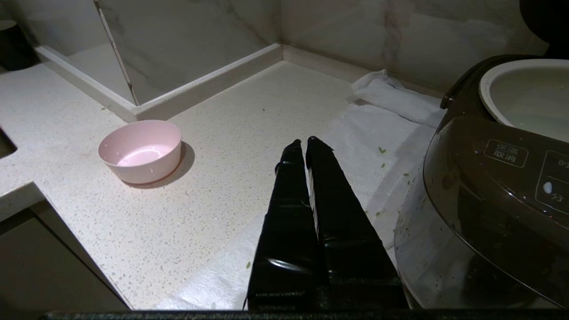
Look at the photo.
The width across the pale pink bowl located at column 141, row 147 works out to 11.8 centimeters.
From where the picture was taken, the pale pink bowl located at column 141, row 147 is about 48.5 centimeters away.
